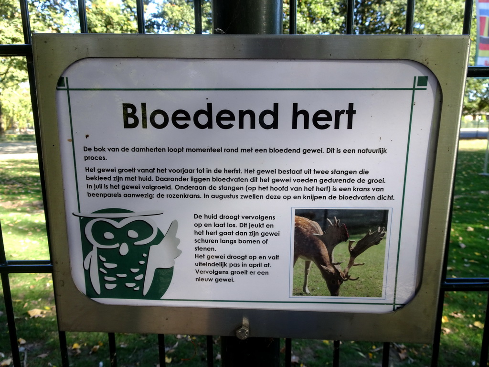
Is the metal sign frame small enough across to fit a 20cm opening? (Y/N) N.
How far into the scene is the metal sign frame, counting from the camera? From the look of it, the metal sign frame is 31.8cm from the camera.
